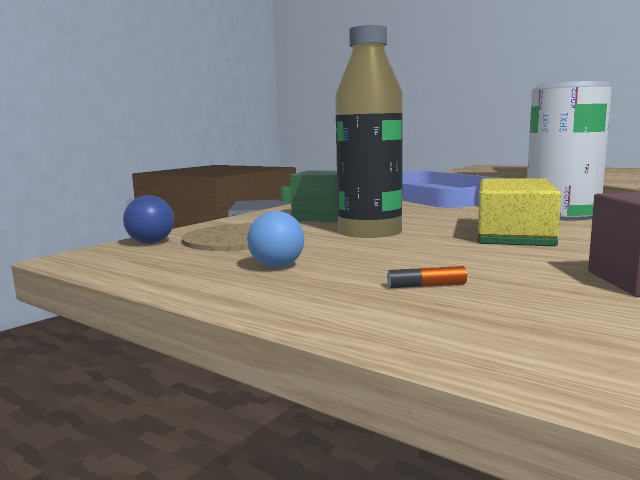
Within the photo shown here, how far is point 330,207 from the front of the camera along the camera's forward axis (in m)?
0.50

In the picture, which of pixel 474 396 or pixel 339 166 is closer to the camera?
pixel 474 396

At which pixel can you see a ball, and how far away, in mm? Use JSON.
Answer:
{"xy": [148, 219], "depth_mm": 413}

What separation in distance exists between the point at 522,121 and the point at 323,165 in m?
1.45

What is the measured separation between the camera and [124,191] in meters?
3.16

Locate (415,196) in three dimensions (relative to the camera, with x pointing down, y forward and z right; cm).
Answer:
(-5.0, 60.7, 11.0)

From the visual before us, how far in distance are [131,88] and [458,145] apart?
1945mm

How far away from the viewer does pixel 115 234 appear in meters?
3.15

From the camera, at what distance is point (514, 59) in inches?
106.54

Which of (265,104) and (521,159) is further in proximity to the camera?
(265,104)

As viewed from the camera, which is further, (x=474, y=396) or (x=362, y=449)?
(x=362, y=449)

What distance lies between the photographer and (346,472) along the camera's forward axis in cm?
156.1

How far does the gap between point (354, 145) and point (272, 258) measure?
135 millimetres

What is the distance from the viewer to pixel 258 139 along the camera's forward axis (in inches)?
152.17

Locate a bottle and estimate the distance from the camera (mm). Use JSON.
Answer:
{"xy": [369, 139], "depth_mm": 415}

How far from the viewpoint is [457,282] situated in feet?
0.98

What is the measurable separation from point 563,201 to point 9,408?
7.081ft

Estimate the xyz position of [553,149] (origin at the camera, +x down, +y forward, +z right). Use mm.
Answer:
(-81, 470, 209)

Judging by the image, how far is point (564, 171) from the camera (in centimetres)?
46.9
